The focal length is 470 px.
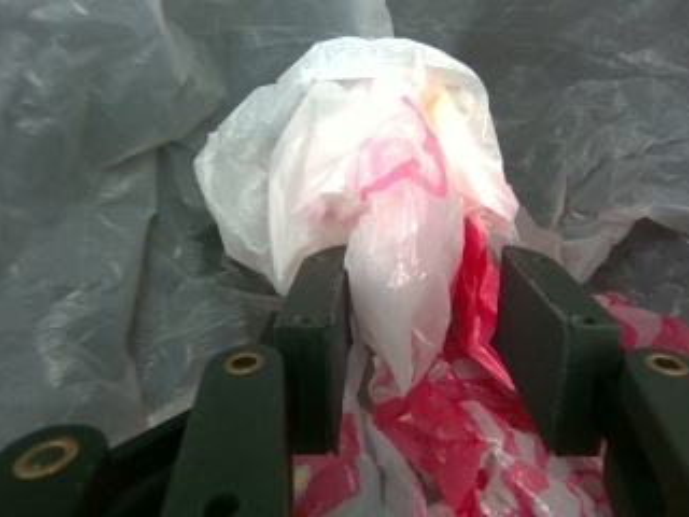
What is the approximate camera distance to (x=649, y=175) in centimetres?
14.7

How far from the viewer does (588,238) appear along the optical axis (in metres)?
0.156

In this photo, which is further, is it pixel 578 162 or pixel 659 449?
pixel 578 162

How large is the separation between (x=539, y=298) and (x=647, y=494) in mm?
32

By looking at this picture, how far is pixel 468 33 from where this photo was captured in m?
0.159

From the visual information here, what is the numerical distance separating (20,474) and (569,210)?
161 millimetres

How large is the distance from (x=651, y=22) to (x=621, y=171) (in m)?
0.045

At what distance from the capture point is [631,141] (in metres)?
0.150

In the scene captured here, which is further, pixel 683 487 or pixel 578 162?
pixel 578 162

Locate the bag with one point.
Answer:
[382,162]

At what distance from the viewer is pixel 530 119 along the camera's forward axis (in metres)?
0.165

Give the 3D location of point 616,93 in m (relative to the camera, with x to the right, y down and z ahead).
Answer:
(0.093, -0.056, 0.151)

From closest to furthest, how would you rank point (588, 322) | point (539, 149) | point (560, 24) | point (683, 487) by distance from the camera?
point (683, 487), point (588, 322), point (560, 24), point (539, 149)

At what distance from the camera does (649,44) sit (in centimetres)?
13.6

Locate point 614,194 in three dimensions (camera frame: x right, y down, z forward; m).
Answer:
(0.092, -0.022, 0.152)

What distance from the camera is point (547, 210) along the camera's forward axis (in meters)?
0.163

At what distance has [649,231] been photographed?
15.4 centimetres
